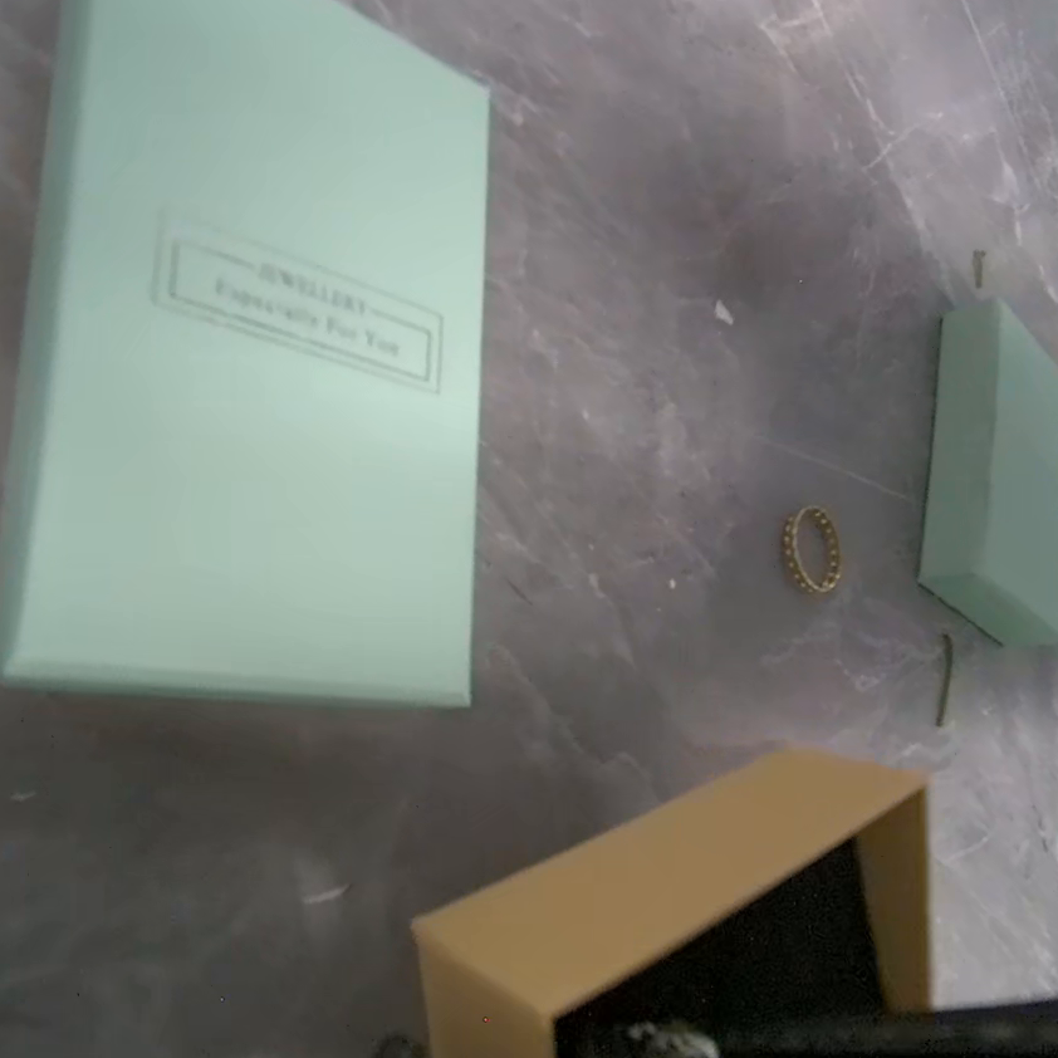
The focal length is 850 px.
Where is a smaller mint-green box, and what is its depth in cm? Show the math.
Pixel: (1000, 431)
Opposite edges: (990, 635), (1016, 318)
Span in pixels = sqrt((1016 - 990)^2 + (635 - 318)^2) = 318 px
Real span: about 8.4 cm
Distance = focal length * real span / span in pixels = 850 * 8.4 / 318 = 22.5 cm
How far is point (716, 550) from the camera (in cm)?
17.7
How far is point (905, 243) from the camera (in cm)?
24.0
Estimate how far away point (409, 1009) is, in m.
0.13
